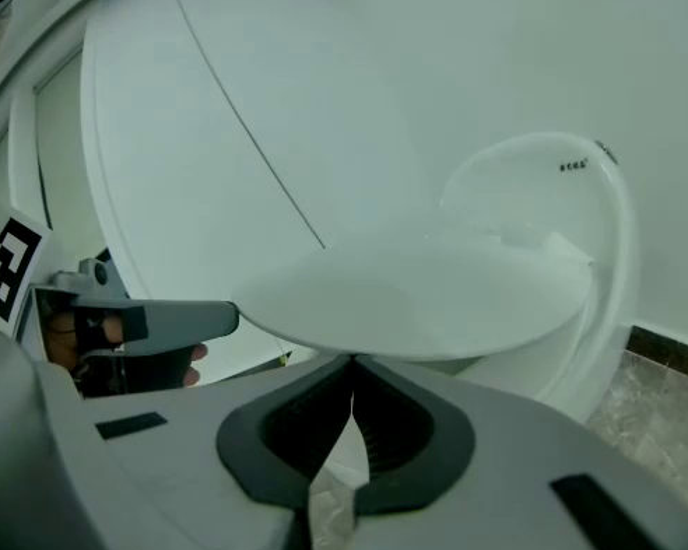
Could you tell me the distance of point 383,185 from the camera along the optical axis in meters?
0.91

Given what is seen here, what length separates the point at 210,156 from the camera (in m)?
0.72

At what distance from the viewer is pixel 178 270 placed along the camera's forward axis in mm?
820

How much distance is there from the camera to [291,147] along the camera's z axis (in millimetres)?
785

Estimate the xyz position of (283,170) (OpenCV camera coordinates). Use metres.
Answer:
(-0.263, -0.437, 0.804)

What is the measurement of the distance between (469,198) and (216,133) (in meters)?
0.98

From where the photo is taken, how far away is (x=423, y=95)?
0.67 metres

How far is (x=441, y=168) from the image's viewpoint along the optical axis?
2.704 ft

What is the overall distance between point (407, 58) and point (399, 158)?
470 mm

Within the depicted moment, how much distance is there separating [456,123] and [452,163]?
0.17 meters

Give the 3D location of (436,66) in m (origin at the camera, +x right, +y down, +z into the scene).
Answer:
(0.347, -0.770, 0.515)

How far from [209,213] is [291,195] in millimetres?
366

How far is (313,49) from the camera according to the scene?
2.171 feet

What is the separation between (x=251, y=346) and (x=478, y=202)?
1.07 metres

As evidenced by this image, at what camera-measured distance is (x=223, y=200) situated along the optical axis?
78.8cm

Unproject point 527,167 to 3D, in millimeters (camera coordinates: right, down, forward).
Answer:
(312, -172, 253)

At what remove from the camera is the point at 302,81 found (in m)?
0.71

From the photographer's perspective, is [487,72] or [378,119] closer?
[487,72]

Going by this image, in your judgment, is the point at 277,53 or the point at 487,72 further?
the point at 277,53

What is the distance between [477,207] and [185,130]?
1.13m
